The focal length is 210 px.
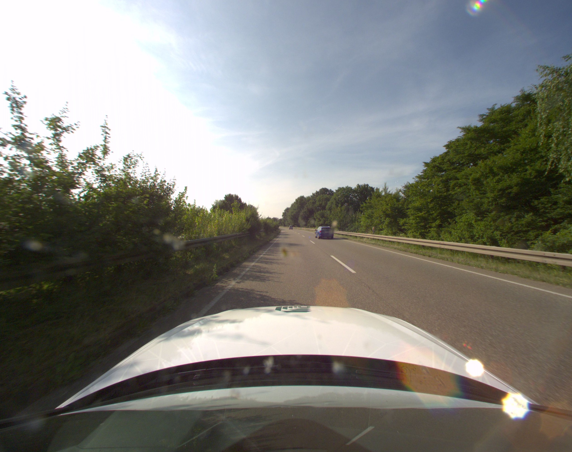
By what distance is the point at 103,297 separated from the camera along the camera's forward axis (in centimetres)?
382

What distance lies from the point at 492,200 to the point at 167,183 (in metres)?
14.9

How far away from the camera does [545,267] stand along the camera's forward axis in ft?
19.6

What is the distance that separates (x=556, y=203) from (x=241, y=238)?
15856 millimetres

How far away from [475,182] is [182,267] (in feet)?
48.9

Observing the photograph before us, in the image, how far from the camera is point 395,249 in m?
12.7

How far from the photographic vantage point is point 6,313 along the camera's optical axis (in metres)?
2.71

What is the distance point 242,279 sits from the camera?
6280 millimetres

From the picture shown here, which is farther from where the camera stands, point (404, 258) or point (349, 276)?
point (404, 258)

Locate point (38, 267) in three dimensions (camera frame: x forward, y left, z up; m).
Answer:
(2.76, 3.25, -0.55)

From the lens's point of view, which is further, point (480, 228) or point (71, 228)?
point (480, 228)

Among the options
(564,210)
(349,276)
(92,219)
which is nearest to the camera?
(92,219)

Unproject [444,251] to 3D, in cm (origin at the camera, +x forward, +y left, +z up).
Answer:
(980, -708, -119)

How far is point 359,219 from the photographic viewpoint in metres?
40.0

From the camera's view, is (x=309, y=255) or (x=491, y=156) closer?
(x=309, y=255)

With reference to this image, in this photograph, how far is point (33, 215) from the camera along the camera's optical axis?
3.02 m

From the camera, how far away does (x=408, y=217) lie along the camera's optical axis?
18418 mm

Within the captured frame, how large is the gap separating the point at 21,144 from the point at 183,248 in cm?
435

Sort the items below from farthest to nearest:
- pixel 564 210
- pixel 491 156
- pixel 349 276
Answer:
pixel 491 156
pixel 564 210
pixel 349 276

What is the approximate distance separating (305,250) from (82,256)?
11.2 m

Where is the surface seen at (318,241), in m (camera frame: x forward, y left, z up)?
(20.36, -2.73, -1.60)

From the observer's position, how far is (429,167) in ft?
68.7

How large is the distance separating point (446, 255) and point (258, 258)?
845 centimetres
